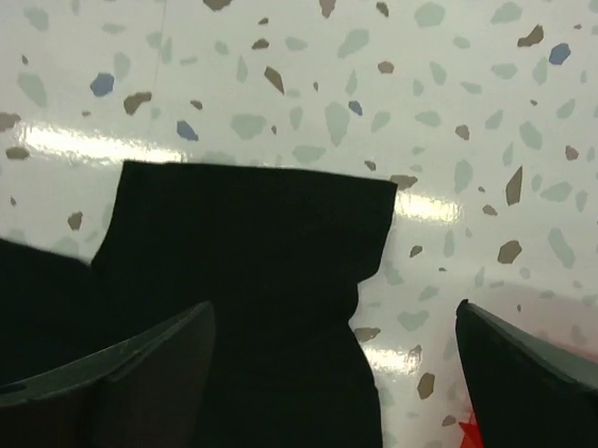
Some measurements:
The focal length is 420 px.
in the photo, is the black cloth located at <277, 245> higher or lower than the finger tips Higher.
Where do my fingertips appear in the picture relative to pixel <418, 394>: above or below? Above.
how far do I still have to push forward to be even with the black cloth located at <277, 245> About 105 millimeters.
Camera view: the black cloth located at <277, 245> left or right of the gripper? Left.
